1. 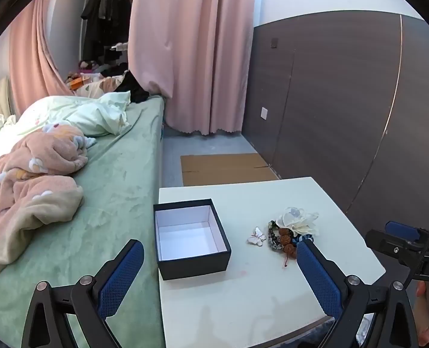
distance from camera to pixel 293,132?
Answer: about 42.1 inches
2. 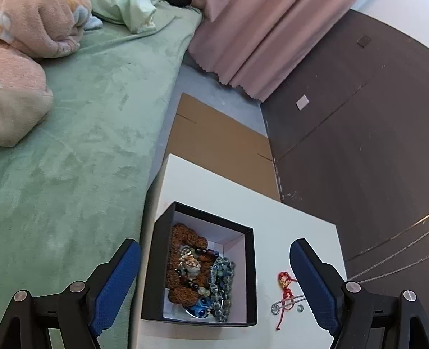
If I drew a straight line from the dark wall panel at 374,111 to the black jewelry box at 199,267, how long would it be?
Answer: about 40.5 inches
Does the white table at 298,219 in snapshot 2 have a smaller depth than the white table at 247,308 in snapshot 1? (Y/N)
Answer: N
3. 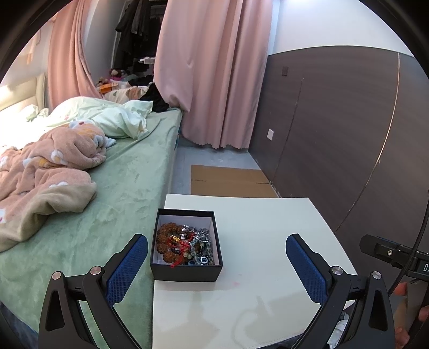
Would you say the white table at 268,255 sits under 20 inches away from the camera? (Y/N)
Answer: Y
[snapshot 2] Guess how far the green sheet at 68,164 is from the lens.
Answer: about 8.7 inches
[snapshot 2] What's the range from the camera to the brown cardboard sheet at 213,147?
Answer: about 44.2 inches
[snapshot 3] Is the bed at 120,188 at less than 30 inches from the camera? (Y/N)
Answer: Y
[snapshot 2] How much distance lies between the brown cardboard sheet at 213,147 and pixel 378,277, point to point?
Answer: about 37.6 inches
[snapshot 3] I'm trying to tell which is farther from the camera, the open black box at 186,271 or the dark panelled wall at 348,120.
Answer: the dark panelled wall
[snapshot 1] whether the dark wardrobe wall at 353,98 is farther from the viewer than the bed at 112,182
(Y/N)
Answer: Y
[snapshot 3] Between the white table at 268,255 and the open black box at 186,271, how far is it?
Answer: about 6.9 inches
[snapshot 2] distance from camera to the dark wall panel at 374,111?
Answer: about 31.4 inches
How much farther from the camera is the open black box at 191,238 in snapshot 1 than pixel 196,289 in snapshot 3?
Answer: 3.4 inches
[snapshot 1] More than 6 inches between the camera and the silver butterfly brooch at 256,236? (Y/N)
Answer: Y
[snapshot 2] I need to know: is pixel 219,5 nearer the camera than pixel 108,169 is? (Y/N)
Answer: N
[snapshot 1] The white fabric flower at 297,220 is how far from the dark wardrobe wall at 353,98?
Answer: about 27.0 inches
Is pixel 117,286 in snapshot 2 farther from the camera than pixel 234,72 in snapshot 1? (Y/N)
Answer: N
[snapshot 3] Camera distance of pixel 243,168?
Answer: about 59.7 inches
